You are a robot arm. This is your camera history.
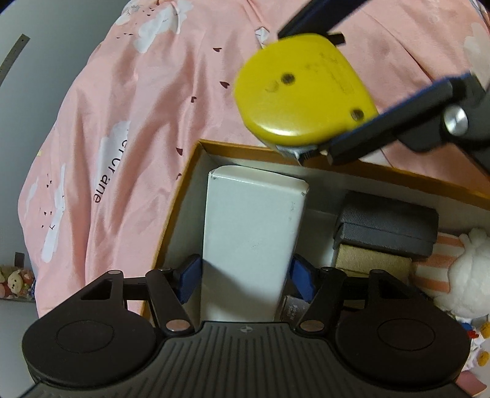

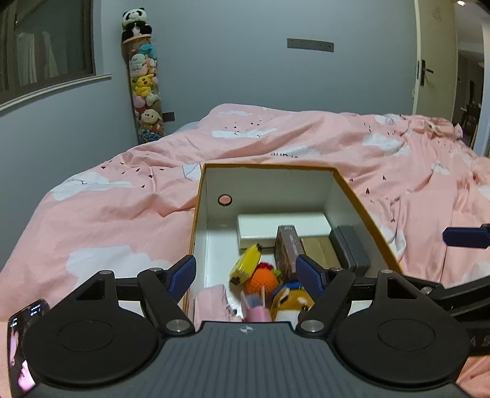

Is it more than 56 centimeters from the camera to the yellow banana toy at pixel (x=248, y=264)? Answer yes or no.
no
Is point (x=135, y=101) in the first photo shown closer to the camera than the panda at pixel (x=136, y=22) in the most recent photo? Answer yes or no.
yes
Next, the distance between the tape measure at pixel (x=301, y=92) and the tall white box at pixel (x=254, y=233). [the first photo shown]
7.1 centimeters
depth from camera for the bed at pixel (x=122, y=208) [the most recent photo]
31.1 centimeters
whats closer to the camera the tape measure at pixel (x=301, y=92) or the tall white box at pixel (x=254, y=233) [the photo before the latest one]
the tape measure
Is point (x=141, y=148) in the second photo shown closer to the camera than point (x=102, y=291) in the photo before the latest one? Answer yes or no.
no
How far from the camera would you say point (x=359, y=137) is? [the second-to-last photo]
6.6 centimeters
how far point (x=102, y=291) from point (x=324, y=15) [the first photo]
15.1 centimeters
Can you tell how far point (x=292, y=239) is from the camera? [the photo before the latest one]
11.2 centimeters
